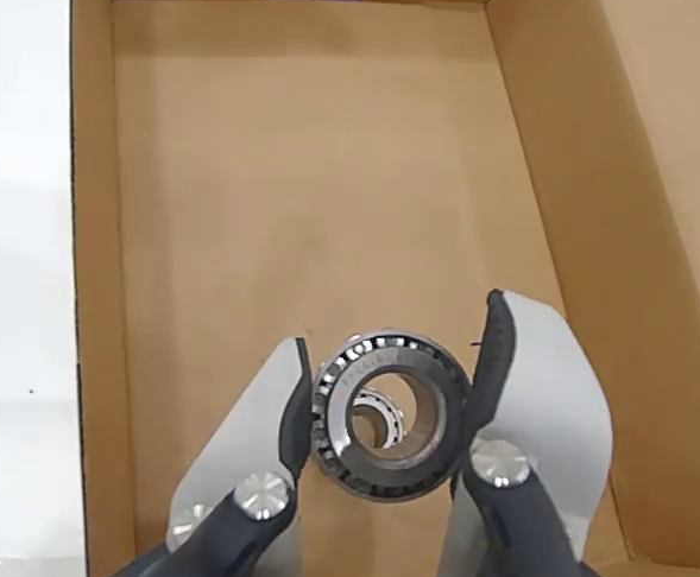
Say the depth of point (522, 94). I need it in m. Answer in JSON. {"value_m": 0.294}
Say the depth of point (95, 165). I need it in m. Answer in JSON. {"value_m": 0.217}
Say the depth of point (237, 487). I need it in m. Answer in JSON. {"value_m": 0.084}
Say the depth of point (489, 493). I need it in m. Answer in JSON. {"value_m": 0.079}
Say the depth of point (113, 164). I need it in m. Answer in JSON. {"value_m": 0.244}
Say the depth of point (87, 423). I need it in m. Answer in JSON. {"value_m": 0.163}
